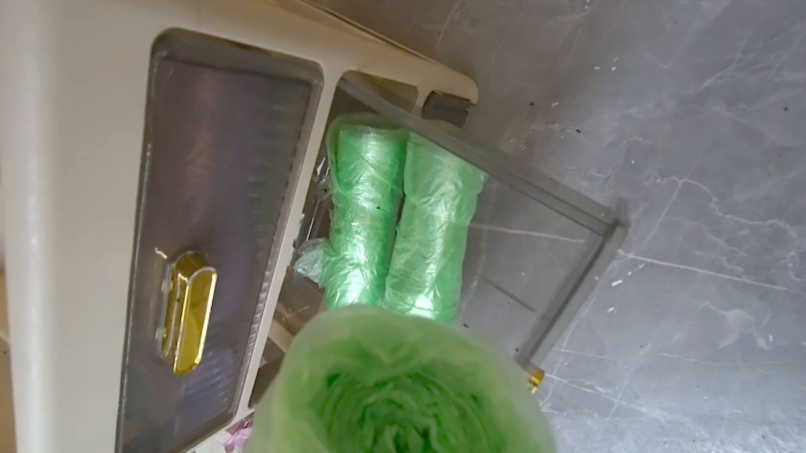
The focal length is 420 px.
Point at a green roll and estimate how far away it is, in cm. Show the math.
Location: (442, 182)
Endpoints: (399, 222), (467, 236)
Apparent size = √((467 − 399)² + (236 − 222)²) = 69 px
Real size ≈ 3.3 cm
Depth = focal length × real size / apparent size = 420 × 3.3 / 69 = 20.1 cm
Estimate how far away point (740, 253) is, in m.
0.234
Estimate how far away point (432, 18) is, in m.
0.302
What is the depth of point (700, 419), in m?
0.260
